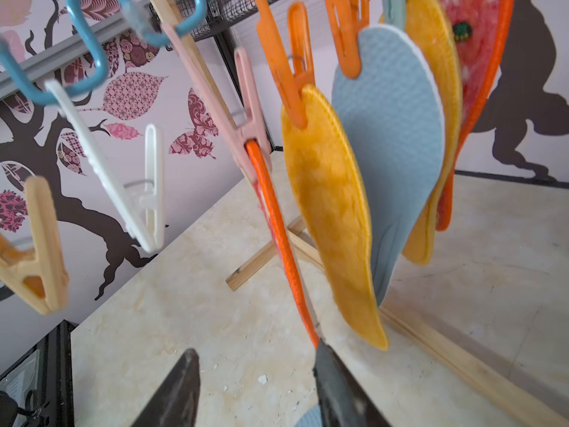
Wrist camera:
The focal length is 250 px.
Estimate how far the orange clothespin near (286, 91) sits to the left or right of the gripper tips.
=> Right by 16 millimetres.
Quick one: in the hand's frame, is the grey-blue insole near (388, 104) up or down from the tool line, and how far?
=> Up by 76 millimetres.
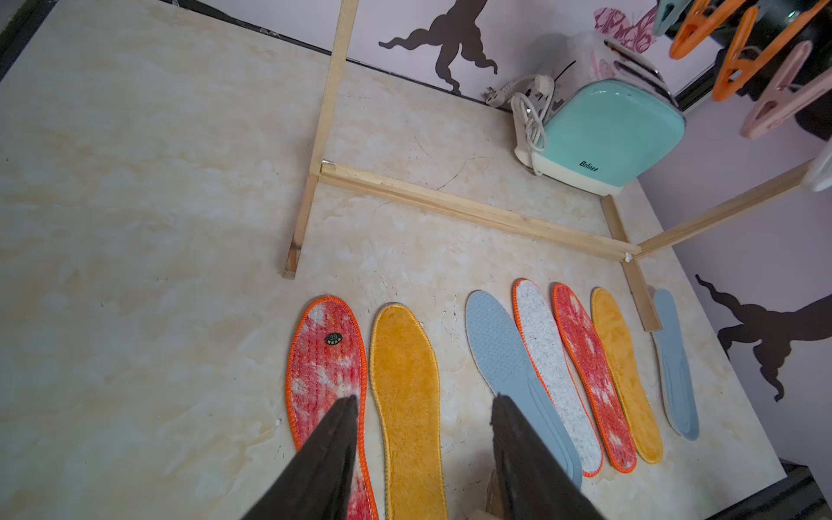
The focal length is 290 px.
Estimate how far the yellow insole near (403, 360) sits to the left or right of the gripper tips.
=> Left by 18 millimetres.
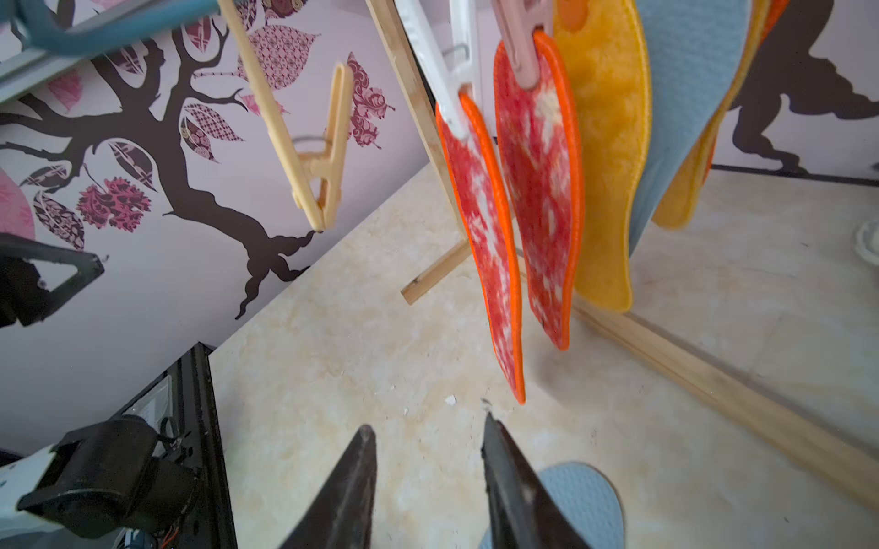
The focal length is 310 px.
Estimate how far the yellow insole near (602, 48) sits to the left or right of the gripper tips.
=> Right by 87 millimetres.
